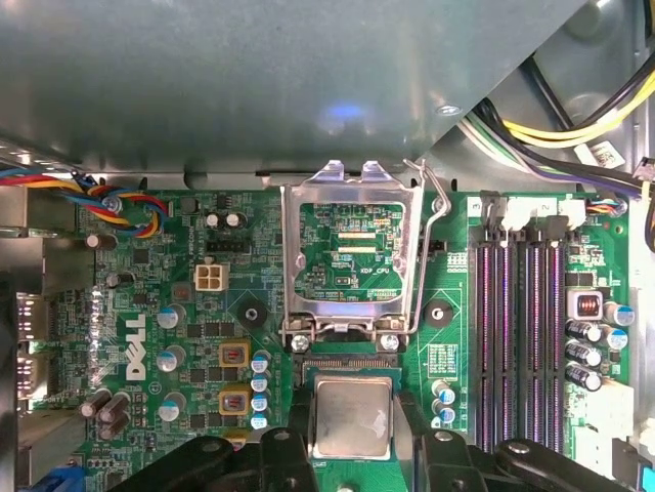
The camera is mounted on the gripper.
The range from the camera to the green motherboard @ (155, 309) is 16 centimetres.
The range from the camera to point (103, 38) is 6 centimetres.
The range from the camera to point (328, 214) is 16 centimetres.
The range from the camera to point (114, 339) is 16 centimetres.
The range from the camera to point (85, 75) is 8 centimetres.
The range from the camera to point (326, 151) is 13 centimetres.
